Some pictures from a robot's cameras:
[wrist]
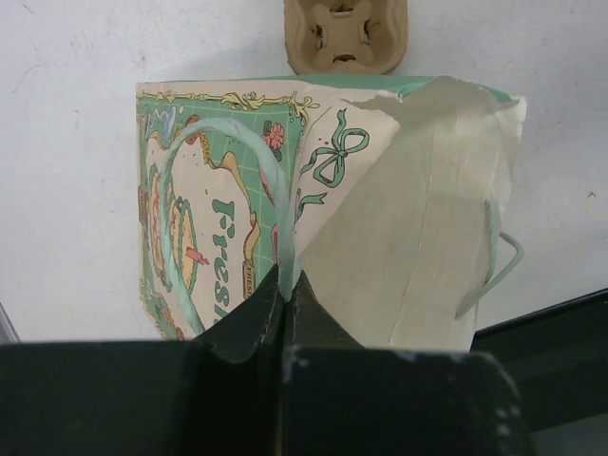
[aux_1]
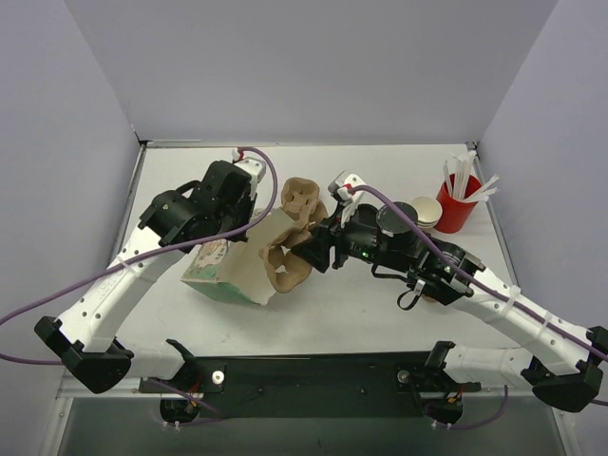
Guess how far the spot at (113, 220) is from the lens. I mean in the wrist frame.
The spot at (113, 220) sits about 17 in away.
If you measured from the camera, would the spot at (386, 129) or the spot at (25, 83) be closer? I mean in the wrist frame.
The spot at (386, 129), I think.
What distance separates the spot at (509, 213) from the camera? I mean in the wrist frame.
That's 16 in.
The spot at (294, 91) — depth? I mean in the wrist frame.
About 6 in.
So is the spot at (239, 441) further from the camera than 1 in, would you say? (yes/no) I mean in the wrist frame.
yes
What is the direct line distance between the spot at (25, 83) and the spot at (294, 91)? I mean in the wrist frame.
Somewhere around 16 in.
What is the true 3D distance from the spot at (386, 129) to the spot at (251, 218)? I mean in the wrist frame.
Around 3 in.
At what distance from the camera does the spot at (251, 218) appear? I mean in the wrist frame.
It's 7 in away.
